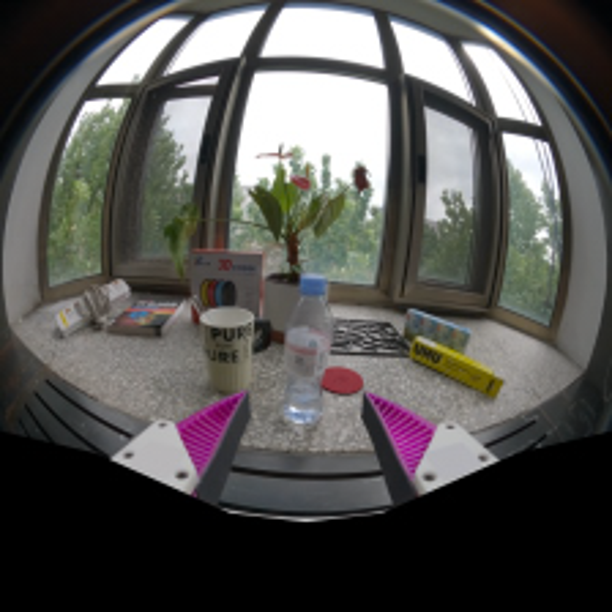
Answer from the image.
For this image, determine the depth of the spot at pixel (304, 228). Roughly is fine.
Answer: The distance from the camera to the spot at pixel (304, 228) is 642 mm.
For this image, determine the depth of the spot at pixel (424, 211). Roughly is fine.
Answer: The distance from the camera to the spot at pixel (424, 211) is 794 mm.
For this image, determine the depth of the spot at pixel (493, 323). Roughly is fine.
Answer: The distance from the camera to the spot at pixel (493, 323) is 899 mm.
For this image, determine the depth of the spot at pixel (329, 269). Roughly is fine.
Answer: The distance from the camera to the spot at pixel (329, 269) is 973 mm.
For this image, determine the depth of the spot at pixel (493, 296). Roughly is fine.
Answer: The distance from the camera to the spot at pixel (493, 296) is 920 mm.
